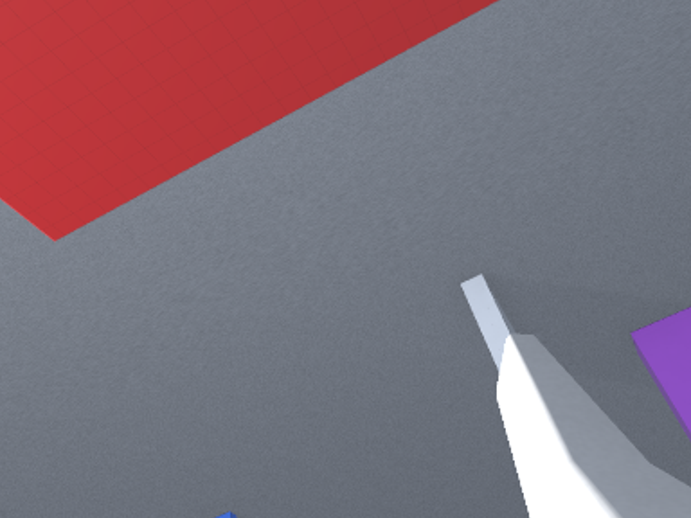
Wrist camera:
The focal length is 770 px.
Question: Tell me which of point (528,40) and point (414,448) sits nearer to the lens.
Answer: Point (528,40) is closer to the camera.

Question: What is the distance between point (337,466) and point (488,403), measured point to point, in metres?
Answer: Close to 0.55 m.

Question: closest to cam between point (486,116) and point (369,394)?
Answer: point (486,116)

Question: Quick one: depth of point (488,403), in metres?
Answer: About 2.57 m from the camera.

